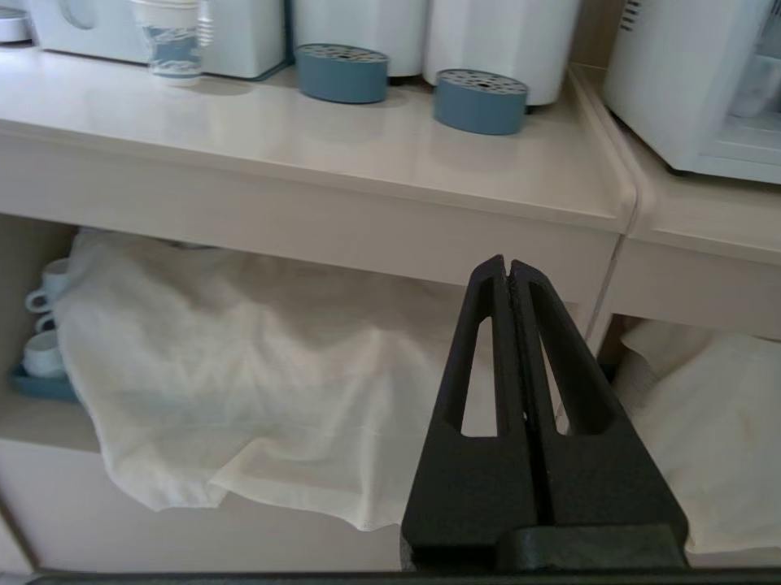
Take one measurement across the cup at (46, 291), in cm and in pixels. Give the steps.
Actual size: about 10.2 cm
Endpoints: (33, 312), (67, 259)
Size in the image = sqrt((67 - 33)^2 + (312 - 259)^2) = 63 px
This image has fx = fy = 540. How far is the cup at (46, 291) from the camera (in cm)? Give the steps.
Distance = focal length * actual size / size in the image = 540 * 10.2 / 63 = 87.4 cm
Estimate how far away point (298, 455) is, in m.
0.780
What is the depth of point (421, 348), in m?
0.756
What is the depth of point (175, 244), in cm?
84.6
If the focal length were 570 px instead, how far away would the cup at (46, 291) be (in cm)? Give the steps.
Distance = focal length * actual size / size in the image = 570 * 10.2 / 63 = 92.3 cm
